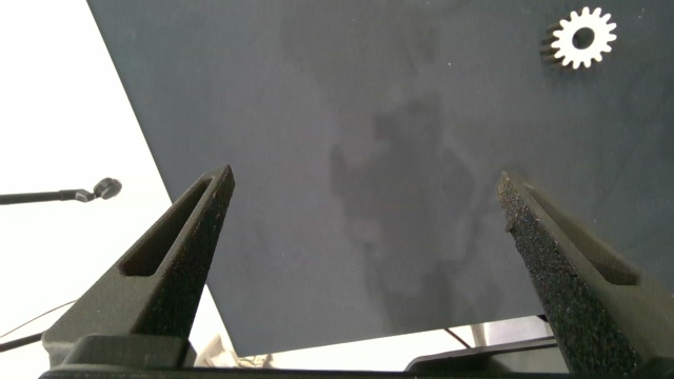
What depth would a depth sensor at the camera report for the point at (571, 180)? Answer: Approximately 0.298 meters
If I'm looking through this camera, how far away is the point at (589, 201)? Answer: Approximately 0.300 meters
How much distance separates the camera from the point at (403, 18)? Answer: Approximately 0.291 meters
hey which is further back, the point at (578, 238) or the point at (598, 184) Answer: The point at (598, 184)
